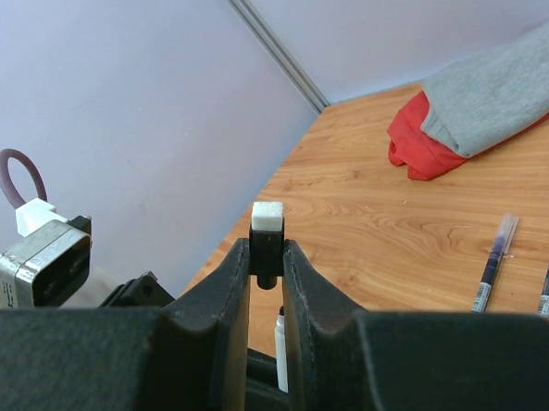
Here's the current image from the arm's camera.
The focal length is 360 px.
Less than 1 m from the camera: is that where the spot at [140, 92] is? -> yep
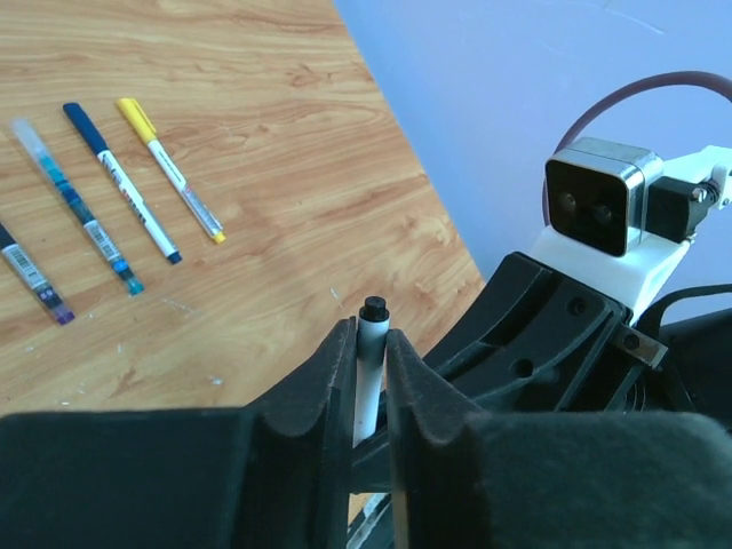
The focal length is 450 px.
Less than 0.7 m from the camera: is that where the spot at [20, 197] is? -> yep
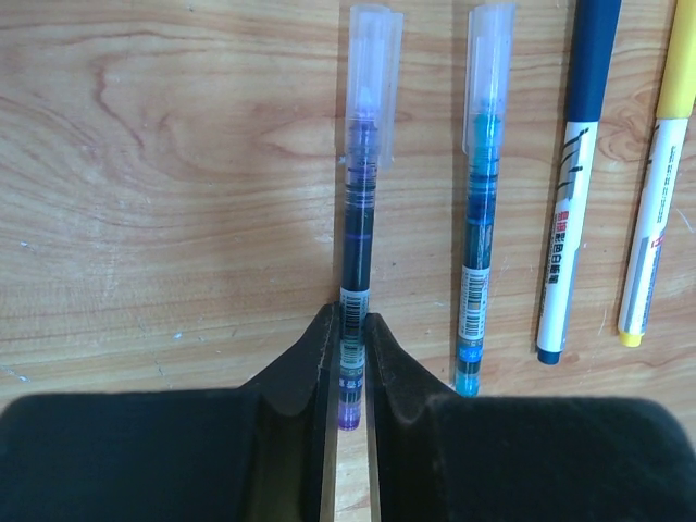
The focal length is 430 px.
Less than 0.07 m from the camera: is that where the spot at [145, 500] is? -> yep
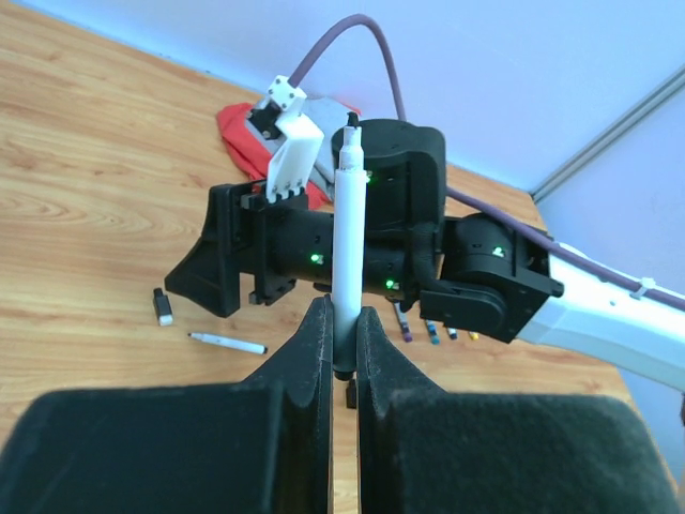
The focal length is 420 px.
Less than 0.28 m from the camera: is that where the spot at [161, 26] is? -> nope
